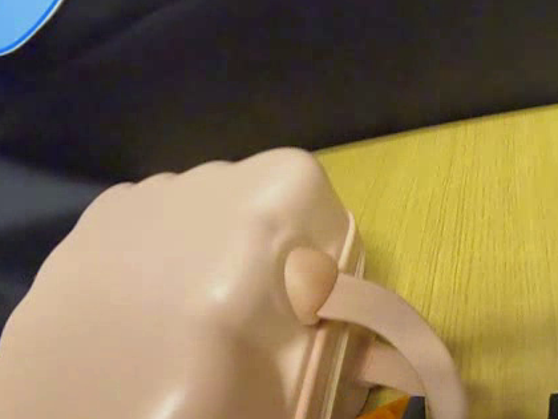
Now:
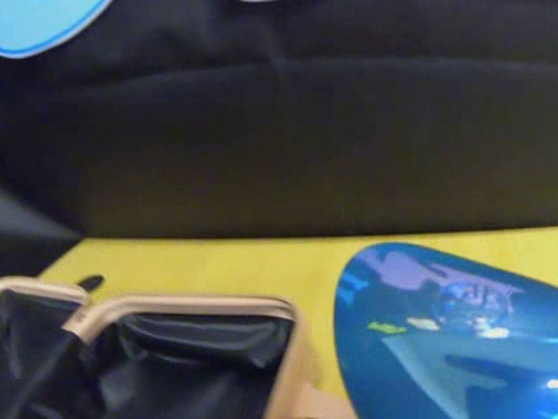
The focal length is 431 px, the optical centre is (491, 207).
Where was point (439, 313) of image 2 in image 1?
moved
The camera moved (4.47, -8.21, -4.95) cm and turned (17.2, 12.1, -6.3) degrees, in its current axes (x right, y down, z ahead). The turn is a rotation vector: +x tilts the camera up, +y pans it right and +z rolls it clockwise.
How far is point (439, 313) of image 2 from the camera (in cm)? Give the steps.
Match in image 1: it moved, so can't triangulate
Estimated depth ~ 7.2 cm
